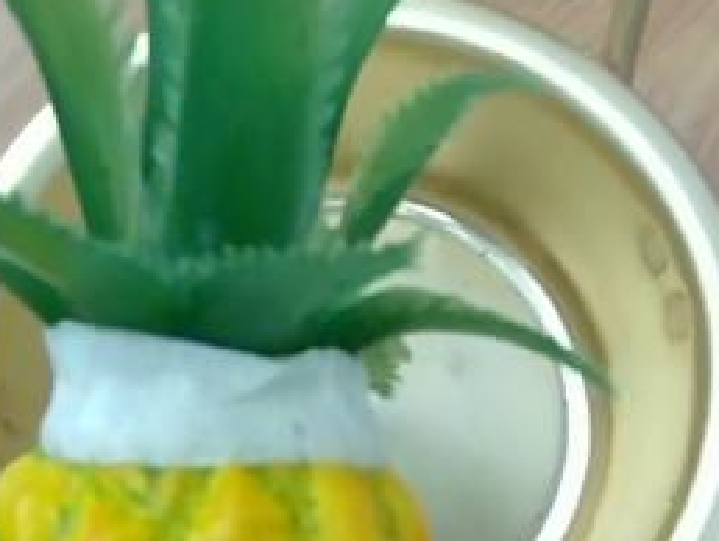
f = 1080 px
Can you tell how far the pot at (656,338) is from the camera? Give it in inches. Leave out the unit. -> 8.6
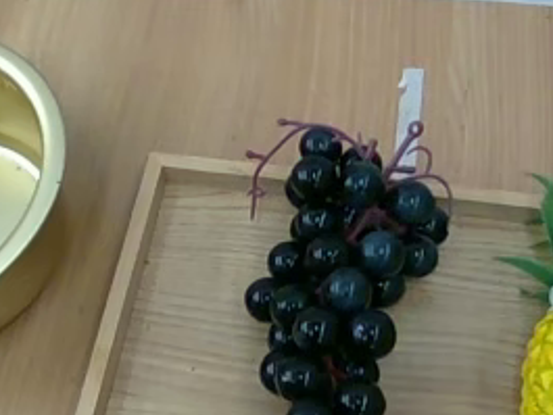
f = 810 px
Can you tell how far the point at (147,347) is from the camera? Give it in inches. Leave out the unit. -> 14.9
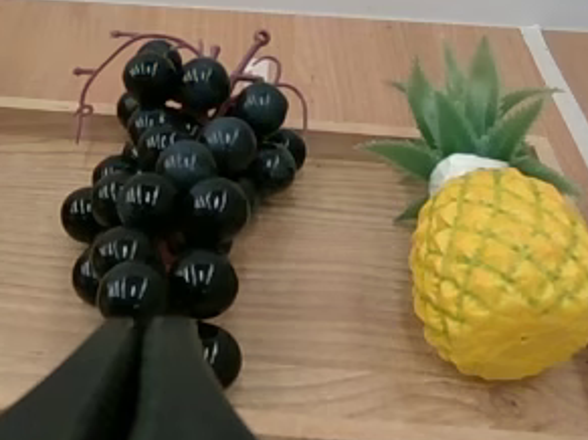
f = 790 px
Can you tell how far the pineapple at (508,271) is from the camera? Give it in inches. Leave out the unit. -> 9.1
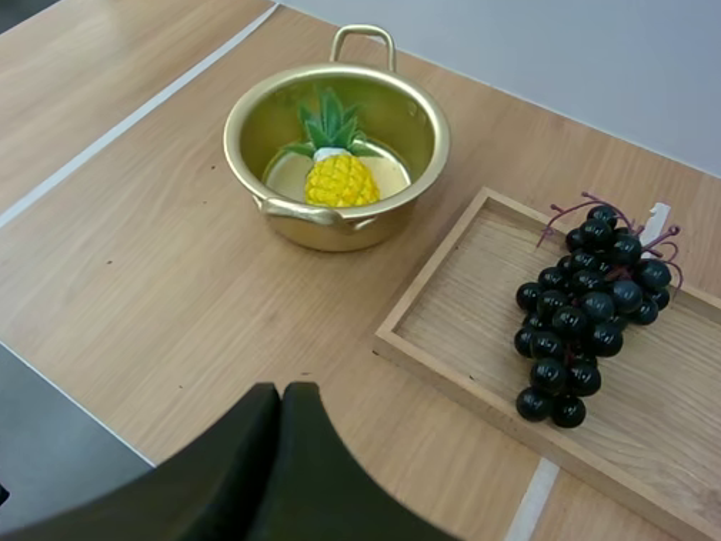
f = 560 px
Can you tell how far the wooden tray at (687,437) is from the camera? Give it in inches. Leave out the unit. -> 13.7
